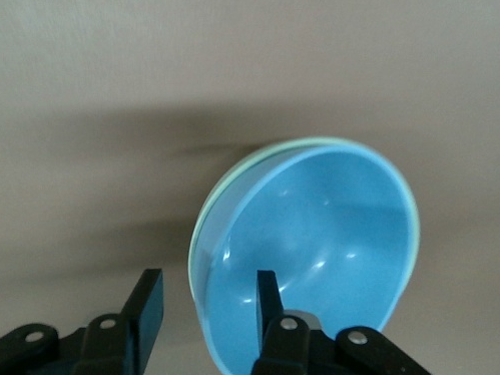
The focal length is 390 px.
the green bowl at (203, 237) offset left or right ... 0.5 centimeters left
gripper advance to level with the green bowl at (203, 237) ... 3.2 centimeters
